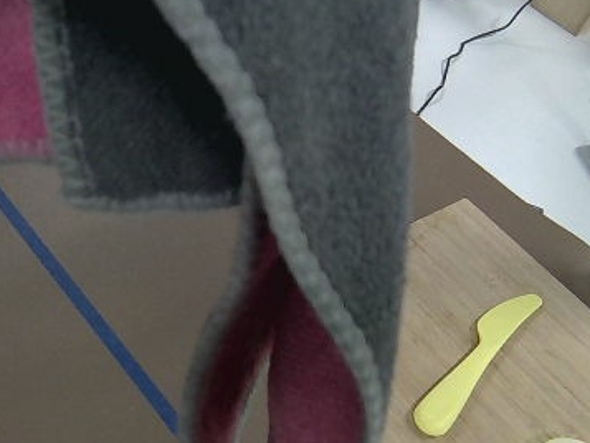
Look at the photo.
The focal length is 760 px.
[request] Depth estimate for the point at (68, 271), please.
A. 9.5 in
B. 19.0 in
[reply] B
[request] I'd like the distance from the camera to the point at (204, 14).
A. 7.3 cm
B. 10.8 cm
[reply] B
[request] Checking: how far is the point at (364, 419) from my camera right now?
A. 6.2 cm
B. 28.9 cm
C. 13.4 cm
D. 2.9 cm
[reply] C
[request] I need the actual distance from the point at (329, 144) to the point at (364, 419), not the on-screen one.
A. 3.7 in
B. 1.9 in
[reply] B
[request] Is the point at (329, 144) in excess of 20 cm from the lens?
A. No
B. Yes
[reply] A
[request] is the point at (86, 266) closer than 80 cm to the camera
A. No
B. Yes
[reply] B
